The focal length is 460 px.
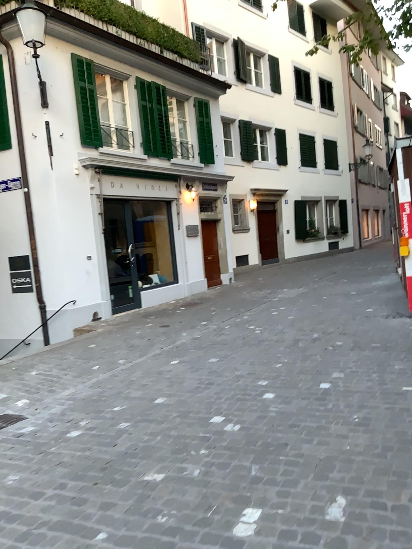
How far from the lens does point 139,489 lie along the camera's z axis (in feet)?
8.54

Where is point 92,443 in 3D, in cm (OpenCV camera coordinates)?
(-83, 129, 335)

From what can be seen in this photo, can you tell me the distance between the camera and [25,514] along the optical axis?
2.48 meters

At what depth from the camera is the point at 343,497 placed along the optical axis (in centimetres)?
230

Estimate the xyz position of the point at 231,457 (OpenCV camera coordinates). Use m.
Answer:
(0.17, 1.18, 2.88)

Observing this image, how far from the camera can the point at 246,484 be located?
2518 millimetres

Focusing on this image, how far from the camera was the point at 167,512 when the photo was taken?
234 cm

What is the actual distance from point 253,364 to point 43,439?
2.24 m

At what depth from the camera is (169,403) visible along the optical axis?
4078 mm

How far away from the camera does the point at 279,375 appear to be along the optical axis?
14.5 ft

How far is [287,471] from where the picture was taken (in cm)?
261

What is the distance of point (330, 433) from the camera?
306 cm

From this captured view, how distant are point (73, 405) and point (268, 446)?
7.15ft

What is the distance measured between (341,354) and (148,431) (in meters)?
2.33

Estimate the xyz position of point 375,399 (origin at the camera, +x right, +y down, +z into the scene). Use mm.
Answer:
(1327, 1016, 3559)
